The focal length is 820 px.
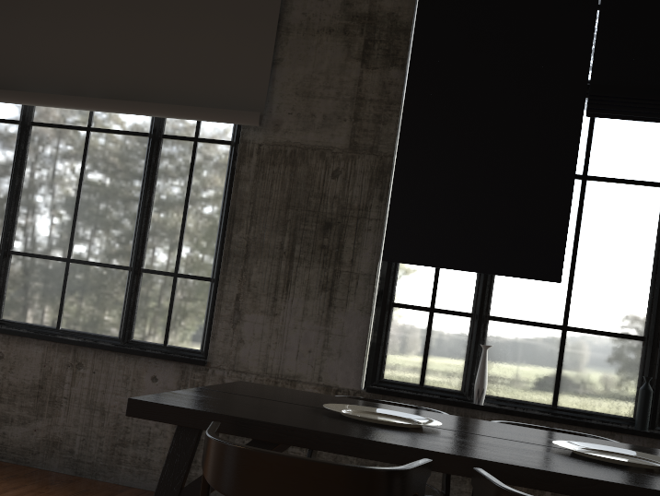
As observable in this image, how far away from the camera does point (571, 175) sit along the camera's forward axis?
565 centimetres

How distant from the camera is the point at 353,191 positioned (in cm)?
585

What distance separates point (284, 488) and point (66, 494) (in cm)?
357

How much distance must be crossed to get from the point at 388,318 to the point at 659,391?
1.83 m

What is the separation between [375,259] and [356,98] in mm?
1169

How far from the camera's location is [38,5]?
21.0 ft

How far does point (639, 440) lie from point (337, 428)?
3.10m

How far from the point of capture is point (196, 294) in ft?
19.9

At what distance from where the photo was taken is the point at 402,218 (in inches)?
228

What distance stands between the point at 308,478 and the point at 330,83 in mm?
4101

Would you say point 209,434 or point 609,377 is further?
point 609,377

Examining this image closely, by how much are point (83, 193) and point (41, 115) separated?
0.73 meters

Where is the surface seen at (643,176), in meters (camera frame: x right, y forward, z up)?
(2.11, 5.65, 0.48)

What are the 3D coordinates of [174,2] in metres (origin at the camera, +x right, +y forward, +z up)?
(-1.18, 6.21, 1.85)

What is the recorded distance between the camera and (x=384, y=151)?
5851mm

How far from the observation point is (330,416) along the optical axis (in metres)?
3.41

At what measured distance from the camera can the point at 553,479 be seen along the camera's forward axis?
273cm

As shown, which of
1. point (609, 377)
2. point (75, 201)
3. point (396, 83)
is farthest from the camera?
point (75, 201)

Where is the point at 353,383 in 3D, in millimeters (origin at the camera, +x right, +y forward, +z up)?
(161, 5690, -945)

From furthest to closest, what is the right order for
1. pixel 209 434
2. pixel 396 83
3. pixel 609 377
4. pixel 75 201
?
1. pixel 75 201
2. pixel 396 83
3. pixel 609 377
4. pixel 209 434

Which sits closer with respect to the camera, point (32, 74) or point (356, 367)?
point (356, 367)

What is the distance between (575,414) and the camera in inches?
217
